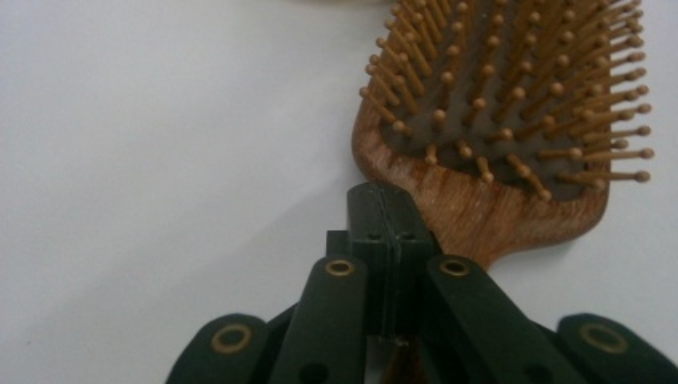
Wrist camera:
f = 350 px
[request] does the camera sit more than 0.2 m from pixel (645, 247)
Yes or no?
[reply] no
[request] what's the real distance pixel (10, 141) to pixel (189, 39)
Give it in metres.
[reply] 0.075 m
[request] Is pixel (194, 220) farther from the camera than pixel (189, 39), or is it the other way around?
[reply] pixel (189, 39)
